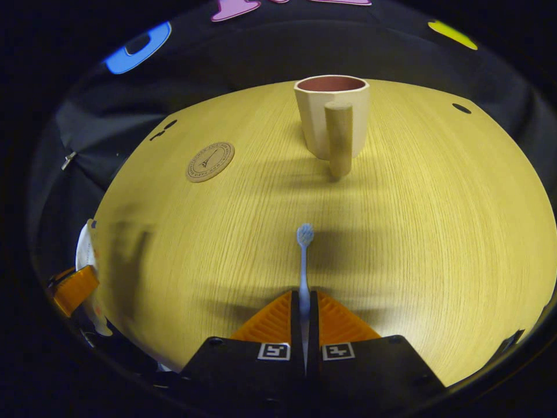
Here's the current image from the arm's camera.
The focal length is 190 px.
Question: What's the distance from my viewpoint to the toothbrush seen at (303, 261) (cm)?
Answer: 15.3 centimeters

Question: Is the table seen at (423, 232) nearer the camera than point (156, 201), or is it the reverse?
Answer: the table seen at (423, 232)

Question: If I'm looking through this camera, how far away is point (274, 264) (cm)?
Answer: 16.2 centimeters

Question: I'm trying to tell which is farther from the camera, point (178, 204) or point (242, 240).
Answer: point (178, 204)

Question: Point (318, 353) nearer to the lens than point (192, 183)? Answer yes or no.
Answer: yes

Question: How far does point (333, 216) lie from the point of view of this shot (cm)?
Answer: 17.1 centimeters

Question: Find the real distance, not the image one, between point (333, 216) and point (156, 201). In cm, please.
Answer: 28.3 centimeters

